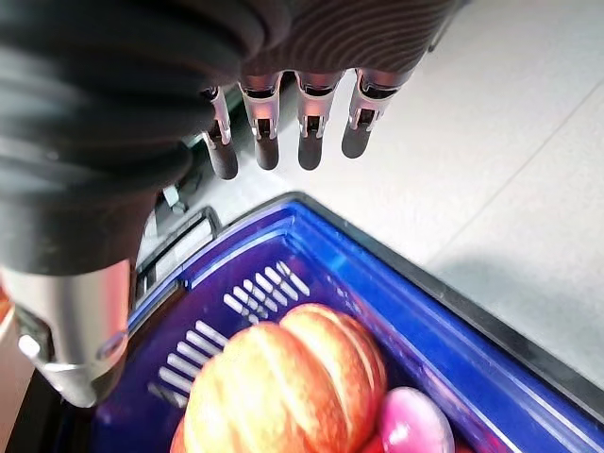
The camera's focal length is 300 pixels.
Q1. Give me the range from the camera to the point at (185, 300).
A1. about 30.9 cm

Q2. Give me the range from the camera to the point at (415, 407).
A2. about 23.2 cm

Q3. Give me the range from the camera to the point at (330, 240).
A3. about 22.6 cm

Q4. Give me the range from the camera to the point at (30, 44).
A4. about 3.6 cm

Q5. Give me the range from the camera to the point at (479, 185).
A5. about 56.4 cm

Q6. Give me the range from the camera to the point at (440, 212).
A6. about 58.1 cm

